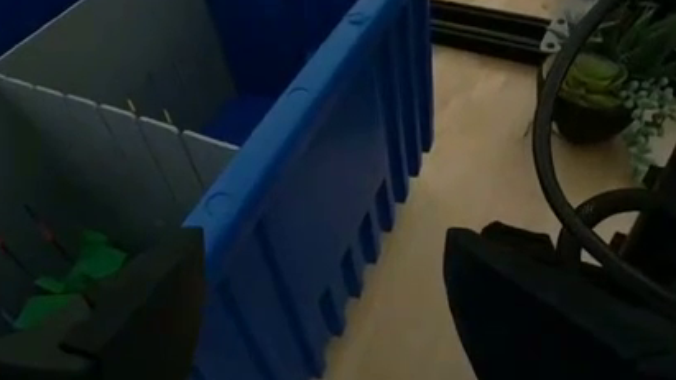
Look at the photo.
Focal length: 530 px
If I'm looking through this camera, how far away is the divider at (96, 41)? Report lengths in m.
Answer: 0.396 metres
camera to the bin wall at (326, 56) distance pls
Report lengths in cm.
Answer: 23.8 centimetres
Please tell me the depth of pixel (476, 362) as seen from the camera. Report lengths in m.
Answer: 0.099 metres
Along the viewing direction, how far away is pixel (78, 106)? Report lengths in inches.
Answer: 10.9 inches
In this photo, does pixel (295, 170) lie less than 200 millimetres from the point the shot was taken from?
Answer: no
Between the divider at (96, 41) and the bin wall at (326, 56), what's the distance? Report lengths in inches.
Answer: 9.9 inches
